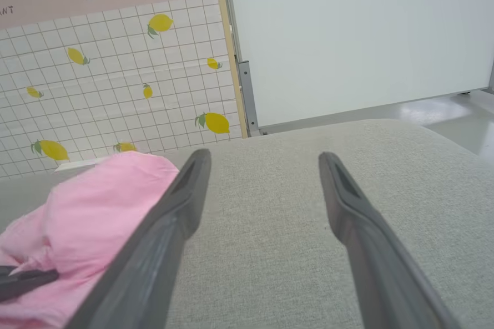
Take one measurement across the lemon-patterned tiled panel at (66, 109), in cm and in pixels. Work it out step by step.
Physical size ≈ 46.8 cm
Edges: (52, 21), (75, 160)
Size in pixels = √((75 − 52)² + (160 − 21)²) = 141 px
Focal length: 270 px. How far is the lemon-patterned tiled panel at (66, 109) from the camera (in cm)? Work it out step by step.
Distance from the camera = focal length × physical size ÷ size in pixels = 270 × 46.8 ÷ 141 = 89.6 cm
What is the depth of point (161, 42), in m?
0.845
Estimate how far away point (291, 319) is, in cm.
19.8
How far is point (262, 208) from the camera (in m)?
0.302
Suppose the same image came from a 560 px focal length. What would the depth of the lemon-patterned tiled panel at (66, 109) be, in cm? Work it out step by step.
Distance from the camera = focal length × physical size ÷ size in pixels = 560 × 46.8 ÷ 141 = 185.9 cm
